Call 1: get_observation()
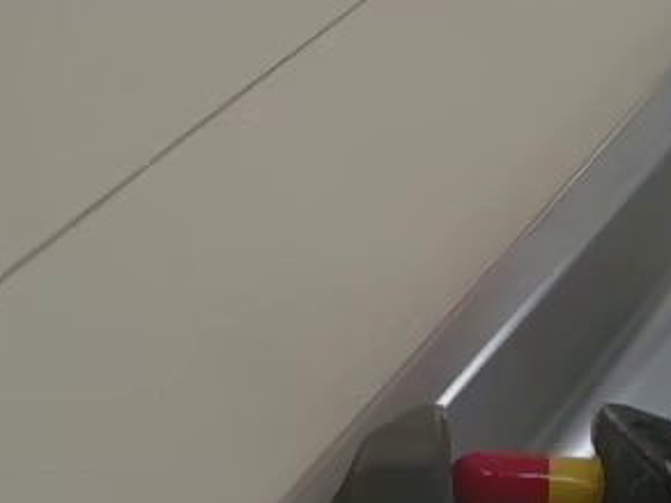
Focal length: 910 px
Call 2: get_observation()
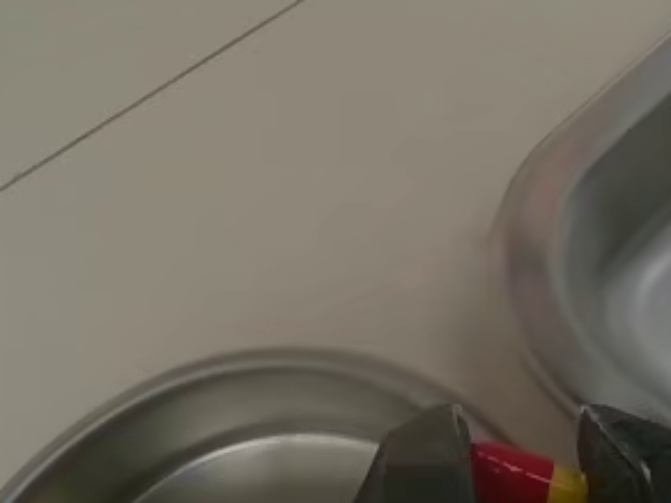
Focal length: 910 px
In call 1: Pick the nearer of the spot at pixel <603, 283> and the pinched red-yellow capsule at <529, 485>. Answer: pinched red-yellow capsule at <529, 485>
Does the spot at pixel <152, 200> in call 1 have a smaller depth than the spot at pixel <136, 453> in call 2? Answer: no
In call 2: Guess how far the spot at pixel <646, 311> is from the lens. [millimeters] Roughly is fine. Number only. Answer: 184
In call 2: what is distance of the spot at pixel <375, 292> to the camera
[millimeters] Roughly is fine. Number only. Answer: 198
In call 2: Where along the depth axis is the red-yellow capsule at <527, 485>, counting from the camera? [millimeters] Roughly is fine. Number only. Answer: 89
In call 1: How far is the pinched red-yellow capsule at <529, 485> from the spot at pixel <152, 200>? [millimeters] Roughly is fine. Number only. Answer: 165
